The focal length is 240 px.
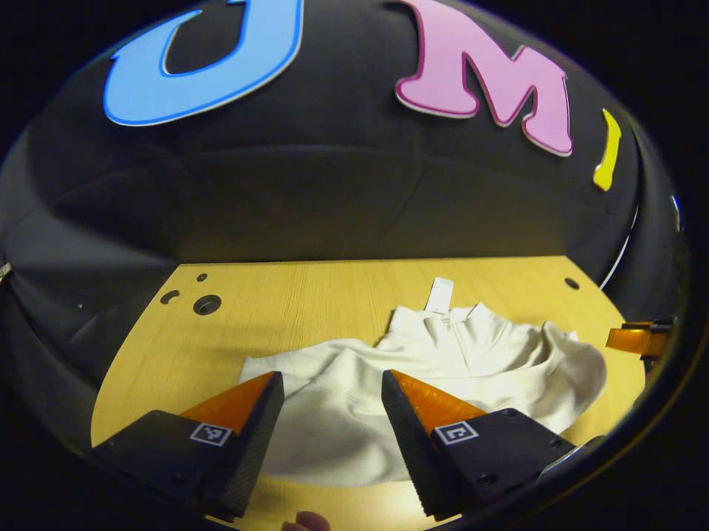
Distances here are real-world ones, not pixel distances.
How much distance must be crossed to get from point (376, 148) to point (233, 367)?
14.45 inches

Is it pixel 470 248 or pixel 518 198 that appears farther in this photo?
pixel 470 248

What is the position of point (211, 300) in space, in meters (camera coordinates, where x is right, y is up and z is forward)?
(-0.249, -0.069, 0.356)

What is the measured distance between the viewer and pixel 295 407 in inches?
8.66

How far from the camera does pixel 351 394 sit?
9.23 inches

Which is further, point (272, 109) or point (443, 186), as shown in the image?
point (443, 186)

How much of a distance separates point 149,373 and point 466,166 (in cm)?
57.2

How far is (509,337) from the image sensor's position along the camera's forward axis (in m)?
0.309

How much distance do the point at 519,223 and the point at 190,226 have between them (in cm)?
61.4

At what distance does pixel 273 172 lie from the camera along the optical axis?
261 millimetres

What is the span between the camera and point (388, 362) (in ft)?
0.934

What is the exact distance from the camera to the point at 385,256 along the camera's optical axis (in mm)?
458

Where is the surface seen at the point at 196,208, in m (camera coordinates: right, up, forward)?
(-0.233, 0.100, 0.286)

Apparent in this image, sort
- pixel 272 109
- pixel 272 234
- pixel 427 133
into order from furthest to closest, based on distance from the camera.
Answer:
pixel 272 234, pixel 427 133, pixel 272 109

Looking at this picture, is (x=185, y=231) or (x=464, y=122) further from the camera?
(x=185, y=231)

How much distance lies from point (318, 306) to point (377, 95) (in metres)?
0.341

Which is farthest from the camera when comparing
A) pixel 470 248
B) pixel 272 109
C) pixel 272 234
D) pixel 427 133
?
pixel 470 248

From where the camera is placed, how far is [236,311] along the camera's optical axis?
0.342 m

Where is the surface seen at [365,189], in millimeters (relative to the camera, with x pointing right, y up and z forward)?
(17, 118, 307)

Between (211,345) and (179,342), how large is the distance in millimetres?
62

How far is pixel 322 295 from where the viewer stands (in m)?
0.391

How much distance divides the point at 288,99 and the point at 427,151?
0.580ft

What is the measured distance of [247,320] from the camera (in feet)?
1.086
